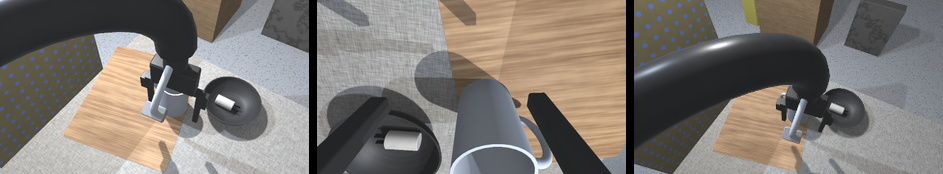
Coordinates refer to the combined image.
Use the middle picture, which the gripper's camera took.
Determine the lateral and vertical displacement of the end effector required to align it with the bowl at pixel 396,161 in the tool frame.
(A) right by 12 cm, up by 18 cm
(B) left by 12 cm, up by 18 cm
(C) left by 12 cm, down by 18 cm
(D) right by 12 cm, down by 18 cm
(C)

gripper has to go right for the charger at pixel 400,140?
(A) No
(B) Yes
(A)

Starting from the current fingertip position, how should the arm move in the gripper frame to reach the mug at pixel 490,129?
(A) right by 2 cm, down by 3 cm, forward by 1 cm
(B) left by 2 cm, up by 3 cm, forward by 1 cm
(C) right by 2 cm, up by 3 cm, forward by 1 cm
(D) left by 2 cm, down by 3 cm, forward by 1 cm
(A)

